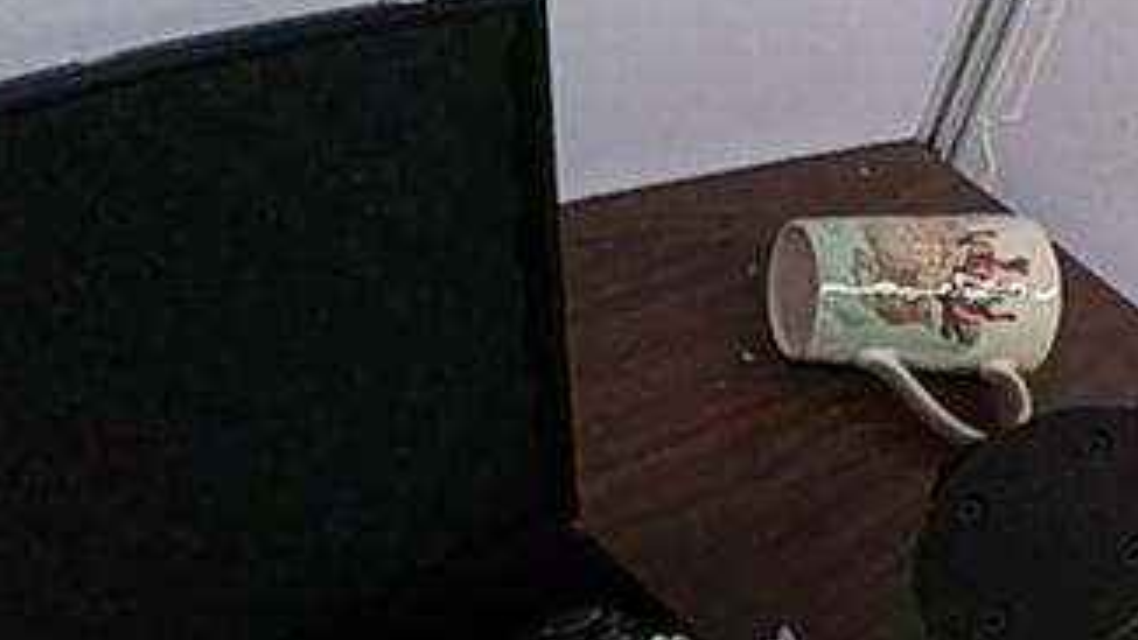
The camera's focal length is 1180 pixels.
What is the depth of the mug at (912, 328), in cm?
63.8
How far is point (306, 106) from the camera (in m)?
0.329
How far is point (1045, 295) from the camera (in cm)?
60.2
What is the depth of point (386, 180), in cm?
36.0
